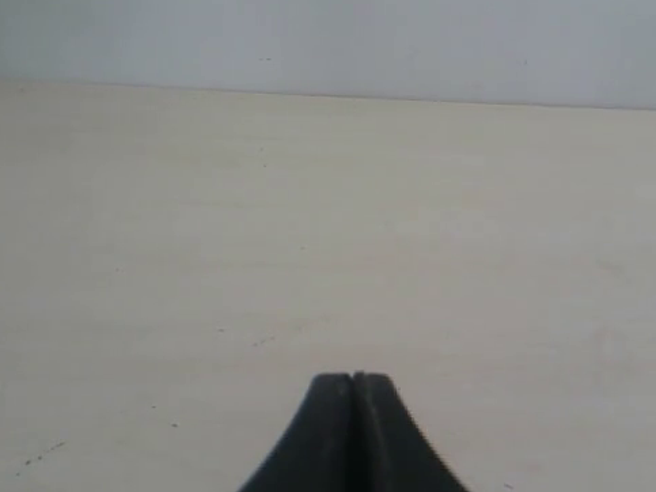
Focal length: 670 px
1. Depth reading at the spot at pixel x=223, y=388, in mm? Roughly is fine.
350 millimetres.
2. Which is the more faraway one, the spot at pixel x=147, y=23 or the spot at pixel x=372, y=209?
The spot at pixel x=147, y=23.
3. what depth is the spot at pixel x=624, y=201 at
I need it in mm. Roughly is fine.
528 millimetres.
4. Give me the depth of the spot at pixel x=41, y=314. I need it in mm. Roughly is fine.
391 millimetres.
5. Let me know the depth of the spot at pixel x=576, y=453. I need it in mm. Roughly is fine.
324 millimetres.
6. How far is the spot at pixel x=611, y=453 from me, looking through this camera, in mm? Roughly is fine.
324 millimetres.
